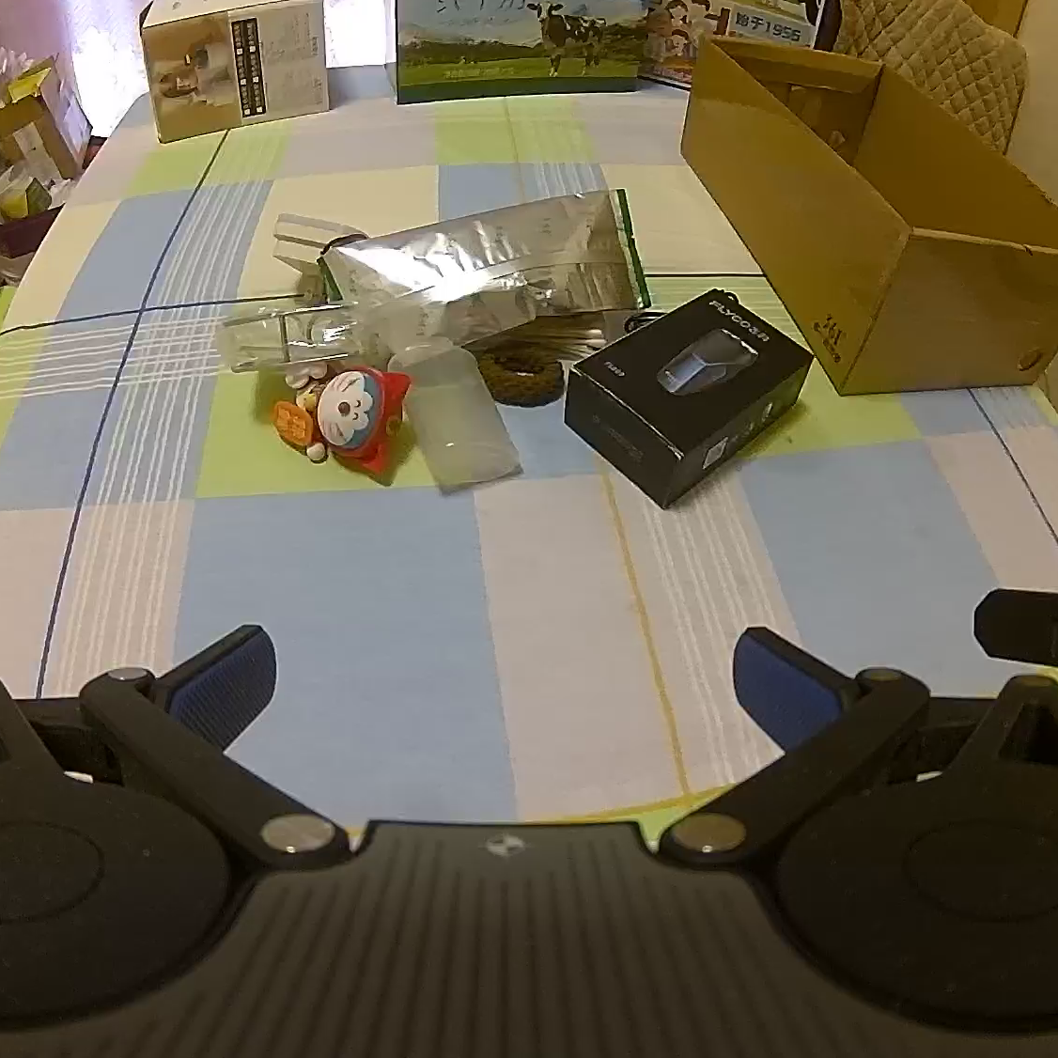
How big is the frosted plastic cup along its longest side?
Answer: 85 millimeters
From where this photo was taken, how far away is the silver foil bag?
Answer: 390 millimeters
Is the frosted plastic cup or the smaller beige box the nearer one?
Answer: The frosted plastic cup
